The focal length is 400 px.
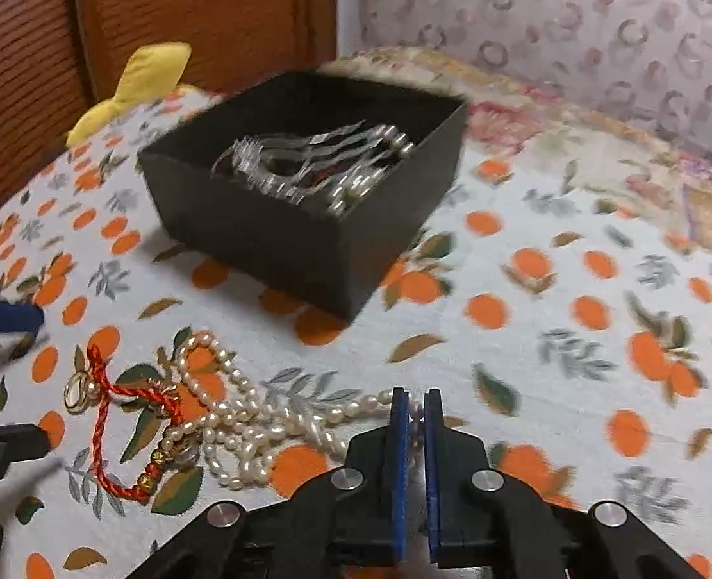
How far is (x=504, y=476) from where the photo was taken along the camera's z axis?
0.073m

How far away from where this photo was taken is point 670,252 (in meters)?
0.190

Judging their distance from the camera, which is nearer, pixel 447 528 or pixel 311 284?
pixel 447 528

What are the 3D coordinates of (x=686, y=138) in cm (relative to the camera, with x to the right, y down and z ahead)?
(153.4, -76.1, 128.7)

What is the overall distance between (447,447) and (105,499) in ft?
0.437

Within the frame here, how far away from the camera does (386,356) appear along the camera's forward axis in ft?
0.509

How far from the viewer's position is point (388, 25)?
180.8 cm

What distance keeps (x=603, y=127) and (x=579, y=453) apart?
3.849ft

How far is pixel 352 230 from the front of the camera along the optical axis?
0.435 feet

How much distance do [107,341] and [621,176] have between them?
3.323ft

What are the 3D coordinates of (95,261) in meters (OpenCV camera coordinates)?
(-0.161, -0.018, 0.203)

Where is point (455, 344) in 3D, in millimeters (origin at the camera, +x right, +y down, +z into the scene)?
(40, 22, 157)

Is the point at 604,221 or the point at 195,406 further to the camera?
the point at 604,221

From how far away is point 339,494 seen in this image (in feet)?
0.240

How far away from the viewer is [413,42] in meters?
1.810

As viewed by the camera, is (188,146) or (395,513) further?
(188,146)

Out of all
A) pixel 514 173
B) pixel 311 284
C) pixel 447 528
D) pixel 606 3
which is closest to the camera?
pixel 447 528

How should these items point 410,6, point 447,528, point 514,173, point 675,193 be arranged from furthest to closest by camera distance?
point 410,6, point 675,193, point 514,173, point 447,528

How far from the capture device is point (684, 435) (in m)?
0.117

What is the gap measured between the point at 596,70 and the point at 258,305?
6.429 ft

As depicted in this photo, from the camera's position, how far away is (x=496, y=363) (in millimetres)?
150

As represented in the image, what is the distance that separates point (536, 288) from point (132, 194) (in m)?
0.268

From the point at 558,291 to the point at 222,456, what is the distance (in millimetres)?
165
